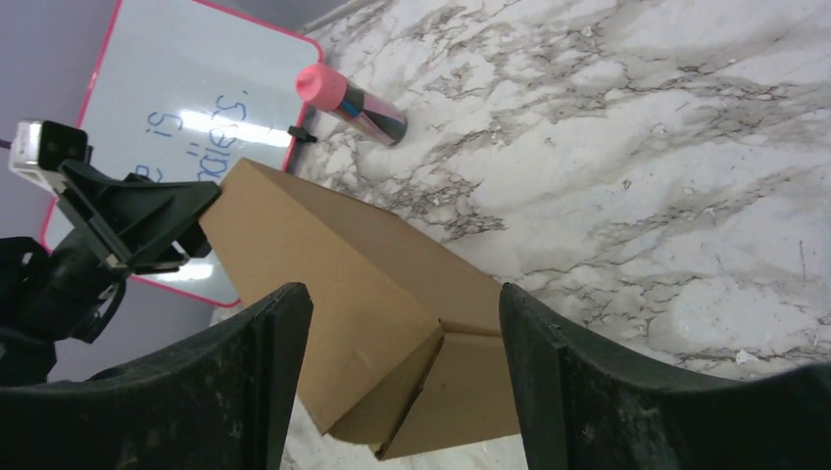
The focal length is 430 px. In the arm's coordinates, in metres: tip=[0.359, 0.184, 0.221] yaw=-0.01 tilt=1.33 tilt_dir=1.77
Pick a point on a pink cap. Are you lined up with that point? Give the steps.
Pink cap: pixel (318, 83)
Spot straight below the gripper: (609, 347)
Gap right in the picture ≈ -0.187 m
Gap up in the picture ≈ 0.256 m
Picture right, in the arm's axes = (cos(yaw), sin(yaw)) = (cos(-0.01), sin(-0.01)) = (1.000, -0.010)
Picture up, in the arm's axes = (-sin(yaw), cos(yaw)) = (0.010, 1.000)
Move = gap right * picture right + gap up * picture up = -0.187 * (1.000, -0.010) + 0.256 * (0.010, 1.000) = (-0.184, 0.258) m
New position = tip + move = (0.359, 0.184) + (-0.184, 0.258) = (0.175, 0.442) m
Length of the move = sqrt((-0.184)^2 + 0.258^2) = 0.317 m
Lined up (within 0.02 m)? 0.317 >= 0.02, so no
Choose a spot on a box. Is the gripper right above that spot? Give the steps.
Box: pixel (405, 384)
Spot straight below the gripper: (609, 347)
Gap right in the picture ≈ -0.023 m
Gap up in the picture ≈ -0.029 m
Picture right, in the arm's axes = (cos(yaw), sin(yaw)) = (cos(-0.01), sin(-0.01)) = (1.000, -0.010)
Picture up, in the arm's axes = (-sin(yaw), cos(yaw)) = (0.010, 1.000)
Move = gap right * picture right + gap up * picture up = -0.023 * (1.000, -0.010) + (-0.029) * (0.010, 1.000) = (-0.023, -0.029) m
New position = tip + move = (0.359, 0.184) + (-0.023, -0.029) = (0.336, 0.155) m
Length of the move = sqrt((-0.023)^2 + (-0.029)^2) = 0.037 m
Lined up (within 0.02 m)? 0.037 >= 0.02, so no
